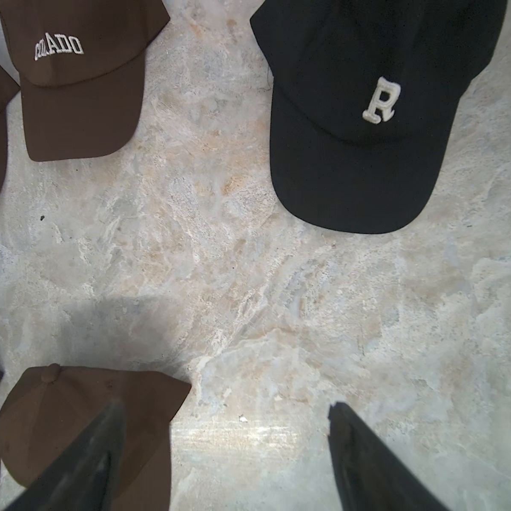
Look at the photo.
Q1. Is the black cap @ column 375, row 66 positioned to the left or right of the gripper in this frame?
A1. right

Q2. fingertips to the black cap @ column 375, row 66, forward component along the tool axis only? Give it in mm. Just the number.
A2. 209

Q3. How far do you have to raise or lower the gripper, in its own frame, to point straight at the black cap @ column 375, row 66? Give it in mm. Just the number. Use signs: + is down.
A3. -112

